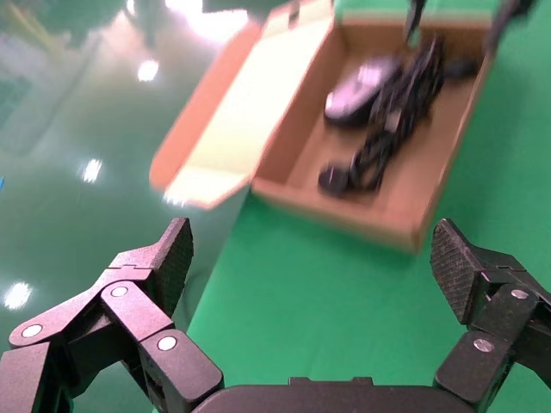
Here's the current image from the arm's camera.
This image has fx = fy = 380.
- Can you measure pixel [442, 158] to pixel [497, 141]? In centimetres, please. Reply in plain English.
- Straight line: 5.3 centimetres.
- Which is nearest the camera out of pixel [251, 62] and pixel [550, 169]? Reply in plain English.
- It looks like pixel [550, 169] is nearer.
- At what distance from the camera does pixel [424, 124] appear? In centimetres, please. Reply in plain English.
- Roughly 38.9 centimetres from the viewpoint.
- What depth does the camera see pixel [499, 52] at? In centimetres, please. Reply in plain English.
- Around 38.9 centimetres.
